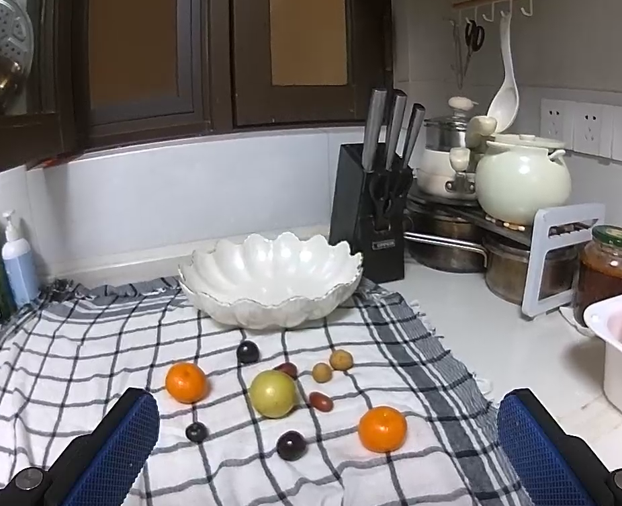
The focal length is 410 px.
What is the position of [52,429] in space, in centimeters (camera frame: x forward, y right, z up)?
(36.2, -28.7, -19.0)

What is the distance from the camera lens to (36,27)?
511mm

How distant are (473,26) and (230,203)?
1.873ft

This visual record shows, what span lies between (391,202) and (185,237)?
1.265ft

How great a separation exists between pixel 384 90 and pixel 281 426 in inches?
17.62

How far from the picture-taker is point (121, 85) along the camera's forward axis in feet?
2.492

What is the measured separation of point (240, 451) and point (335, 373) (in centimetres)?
15.6

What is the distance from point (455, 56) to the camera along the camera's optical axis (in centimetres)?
79.1

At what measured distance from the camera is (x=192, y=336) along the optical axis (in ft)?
1.824

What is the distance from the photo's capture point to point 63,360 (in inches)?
19.35

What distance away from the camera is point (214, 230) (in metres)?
0.776

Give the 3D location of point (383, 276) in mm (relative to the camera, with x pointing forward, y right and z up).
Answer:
(701, 123, -40)

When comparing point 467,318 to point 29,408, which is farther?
point 467,318

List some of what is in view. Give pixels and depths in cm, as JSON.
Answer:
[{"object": "knife block", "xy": [371, 207], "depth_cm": 65.8}, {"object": "white scalloped bowl", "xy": [269, 278], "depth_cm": 71.4}]

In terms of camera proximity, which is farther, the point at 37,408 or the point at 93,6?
the point at 93,6

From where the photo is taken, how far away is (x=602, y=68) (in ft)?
1.661

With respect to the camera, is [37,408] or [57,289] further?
[57,289]

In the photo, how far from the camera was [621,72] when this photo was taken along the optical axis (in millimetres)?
472
